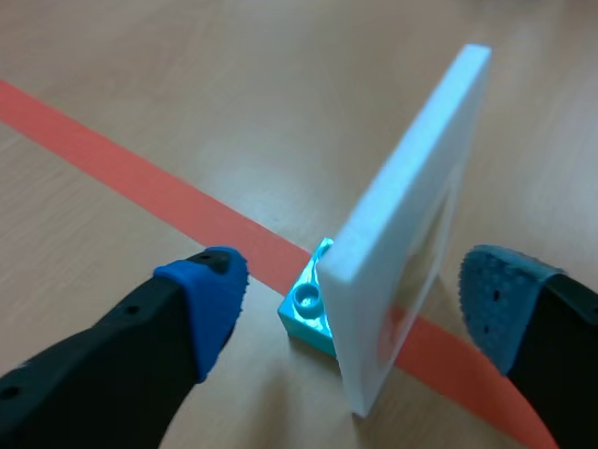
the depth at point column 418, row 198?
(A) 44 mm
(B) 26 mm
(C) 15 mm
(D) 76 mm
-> (D) 76 mm
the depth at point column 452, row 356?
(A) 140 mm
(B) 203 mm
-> (A) 140 mm
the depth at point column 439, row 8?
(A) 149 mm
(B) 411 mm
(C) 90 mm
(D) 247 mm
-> (D) 247 mm
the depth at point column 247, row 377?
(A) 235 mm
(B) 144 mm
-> (B) 144 mm
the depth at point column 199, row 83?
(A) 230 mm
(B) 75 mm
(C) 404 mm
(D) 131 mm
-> (A) 230 mm
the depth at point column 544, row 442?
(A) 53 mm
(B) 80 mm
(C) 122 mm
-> (C) 122 mm
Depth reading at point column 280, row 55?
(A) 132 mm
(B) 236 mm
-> (B) 236 mm
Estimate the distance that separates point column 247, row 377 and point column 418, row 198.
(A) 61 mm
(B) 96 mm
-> (B) 96 mm
